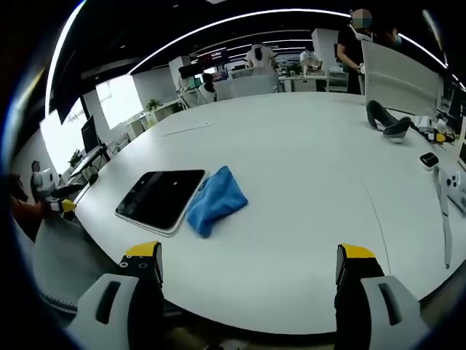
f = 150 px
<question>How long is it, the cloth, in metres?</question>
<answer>Estimated 0.103 metres.</answer>
